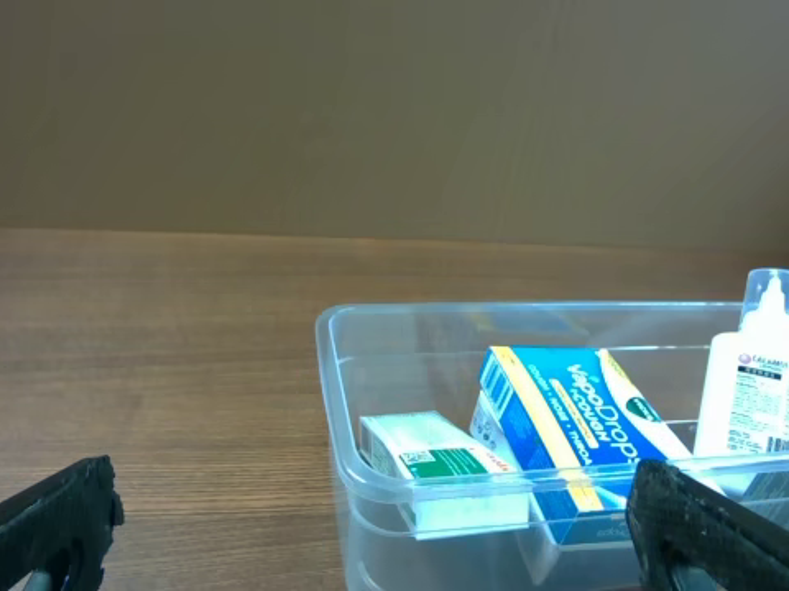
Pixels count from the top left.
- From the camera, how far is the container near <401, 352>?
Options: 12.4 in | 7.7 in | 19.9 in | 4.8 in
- 12.4 in
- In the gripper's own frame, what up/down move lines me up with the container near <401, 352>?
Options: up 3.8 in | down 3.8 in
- down 3.8 in
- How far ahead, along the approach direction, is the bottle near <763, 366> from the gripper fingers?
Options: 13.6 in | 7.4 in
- 7.4 in
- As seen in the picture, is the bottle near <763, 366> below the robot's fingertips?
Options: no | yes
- no
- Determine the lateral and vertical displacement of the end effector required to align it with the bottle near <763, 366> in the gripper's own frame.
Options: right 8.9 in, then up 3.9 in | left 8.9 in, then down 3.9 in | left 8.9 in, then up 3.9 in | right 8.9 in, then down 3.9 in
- right 8.9 in, then down 3.9 in
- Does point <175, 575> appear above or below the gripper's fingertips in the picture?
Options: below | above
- below
